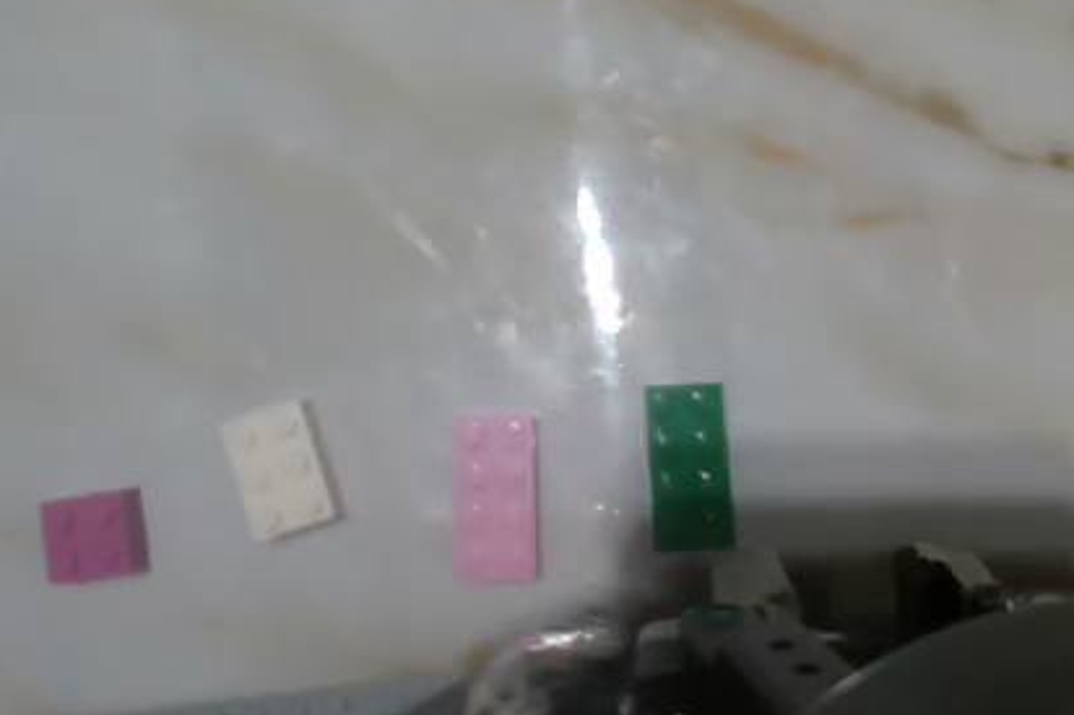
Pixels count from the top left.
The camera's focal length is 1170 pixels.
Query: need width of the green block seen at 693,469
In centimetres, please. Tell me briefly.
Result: Close to 1.6 cm.
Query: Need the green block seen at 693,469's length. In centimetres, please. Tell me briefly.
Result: Maybe 3.3 cm.
